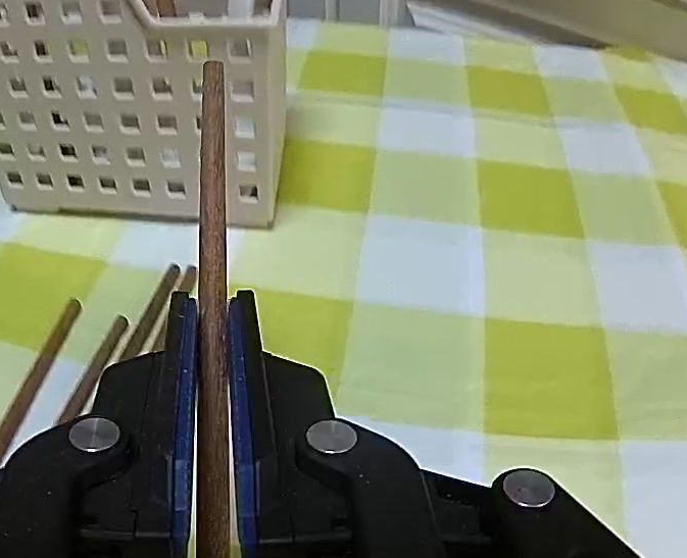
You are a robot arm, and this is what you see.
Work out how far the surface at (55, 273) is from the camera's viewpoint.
Looks like 26.8 cm.
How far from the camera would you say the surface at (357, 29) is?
I'd estimate 46.2 cm.
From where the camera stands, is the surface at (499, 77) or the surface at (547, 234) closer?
It looks like the surface at (547, 234) is nearer.
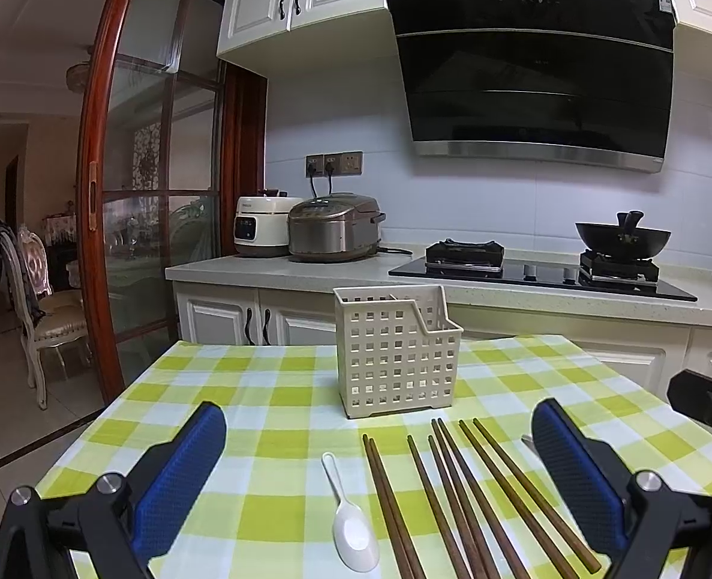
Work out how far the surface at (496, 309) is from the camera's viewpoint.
Looks like 76.0 cm.
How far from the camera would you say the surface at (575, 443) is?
I'd estimate 8.1 cm.
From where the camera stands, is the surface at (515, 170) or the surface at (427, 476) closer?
It looks like the surface at (427, 476) is nearer.
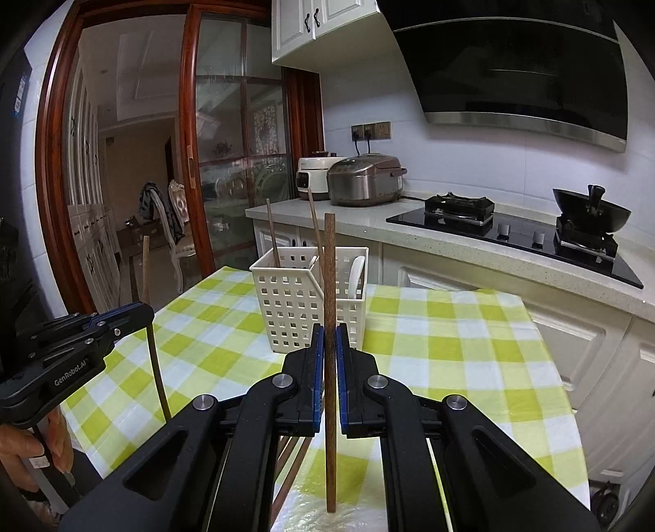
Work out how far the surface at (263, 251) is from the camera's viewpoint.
Looks like 125.2 cm.
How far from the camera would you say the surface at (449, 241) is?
I'd estimate 54.3 cm.
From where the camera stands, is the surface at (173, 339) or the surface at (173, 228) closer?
It looks like the surface at (173, 339) is nearer.
